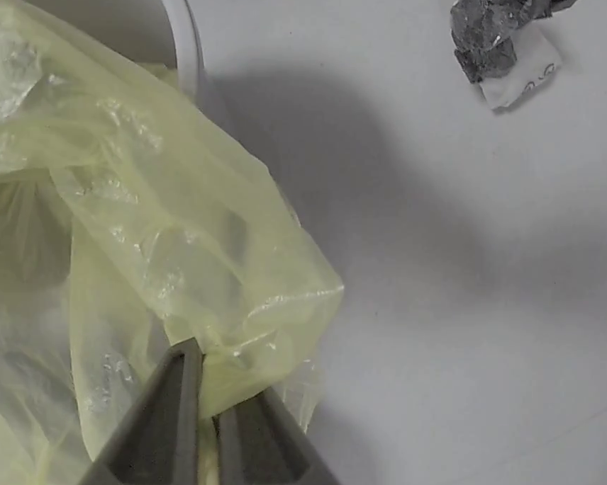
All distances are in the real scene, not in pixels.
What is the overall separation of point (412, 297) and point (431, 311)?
26 millimetres

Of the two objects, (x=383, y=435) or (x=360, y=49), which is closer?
(x=360, y=49)

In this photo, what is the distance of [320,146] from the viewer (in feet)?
1.231

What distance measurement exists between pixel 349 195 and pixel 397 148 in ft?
0.226

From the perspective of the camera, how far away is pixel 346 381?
39.9cm

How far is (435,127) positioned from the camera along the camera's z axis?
372mm

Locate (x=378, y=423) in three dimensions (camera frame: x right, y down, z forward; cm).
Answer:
(8.7, 19.6, 40.4)

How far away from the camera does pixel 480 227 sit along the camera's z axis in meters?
0.381

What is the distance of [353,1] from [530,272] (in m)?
0.347

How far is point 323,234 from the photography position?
0.384 metres

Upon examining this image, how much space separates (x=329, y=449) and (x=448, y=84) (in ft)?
1.347

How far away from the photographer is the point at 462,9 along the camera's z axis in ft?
0.884

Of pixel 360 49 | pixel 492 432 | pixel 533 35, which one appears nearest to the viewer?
pixel 533 35

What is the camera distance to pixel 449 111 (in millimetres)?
369

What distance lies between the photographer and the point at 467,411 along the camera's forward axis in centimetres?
40.2

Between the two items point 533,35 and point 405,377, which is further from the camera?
point 405,377

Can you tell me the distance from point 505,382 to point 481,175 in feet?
0.737

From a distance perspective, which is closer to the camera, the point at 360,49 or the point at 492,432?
the point at 360,49

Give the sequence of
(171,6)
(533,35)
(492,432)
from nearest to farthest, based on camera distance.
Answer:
(171,6) → (533,35) → (492,432)

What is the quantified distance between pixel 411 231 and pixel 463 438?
9.63 inches

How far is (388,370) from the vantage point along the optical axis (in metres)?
0.397

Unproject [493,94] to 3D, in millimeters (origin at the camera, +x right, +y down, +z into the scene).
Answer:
(194, -133, 336)

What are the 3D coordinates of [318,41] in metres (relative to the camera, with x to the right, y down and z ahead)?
(0.024, -0.213, 0.363)
